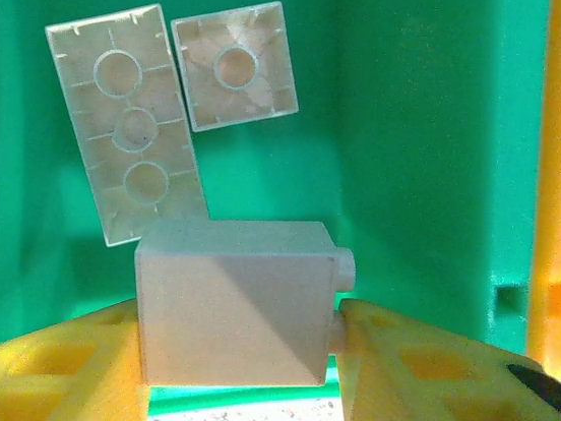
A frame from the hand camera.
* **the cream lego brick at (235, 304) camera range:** 77 mm
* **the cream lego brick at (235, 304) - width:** 39 mm
